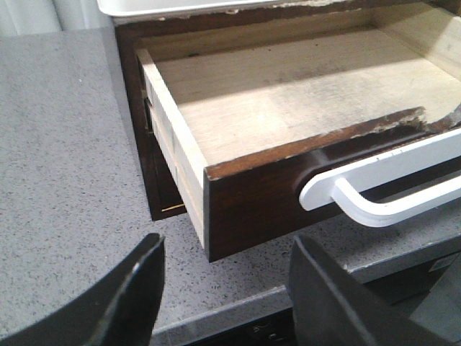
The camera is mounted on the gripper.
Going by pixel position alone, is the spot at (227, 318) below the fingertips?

Yes

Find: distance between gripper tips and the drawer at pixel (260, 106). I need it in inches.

Around 9.0in

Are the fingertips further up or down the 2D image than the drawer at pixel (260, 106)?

Down

